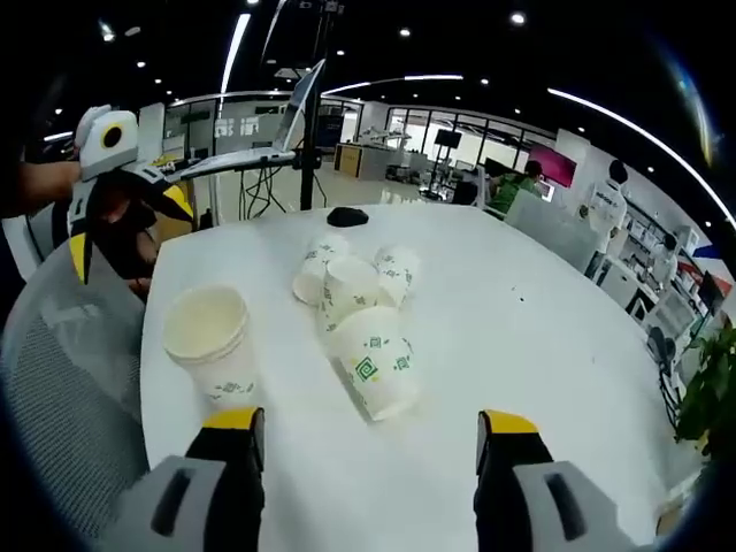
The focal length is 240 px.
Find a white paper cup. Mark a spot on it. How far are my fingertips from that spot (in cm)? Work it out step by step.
Where the fingertips would meet: pixel (389, 394), depth ≈ 12.8 cm
White paper cup: pixel (328, 247), depth ≈ 31.4 cm
Ahead = object depth - fingertip depth = 31.4 - 12.8 = 18.6 cm
Right of the fingertips ≈ -6.5 cm
Down from the fingertips ≈ -11.9 cm
Straight-line distance = sqrt(ahead^2 + right^2 + down^2) = sqrt(18.6^2 + (-6.5)^2 + (-11.9)^2) = 23.0 cm
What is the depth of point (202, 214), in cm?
174.3
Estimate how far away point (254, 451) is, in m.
0.071
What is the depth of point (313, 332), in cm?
27.8
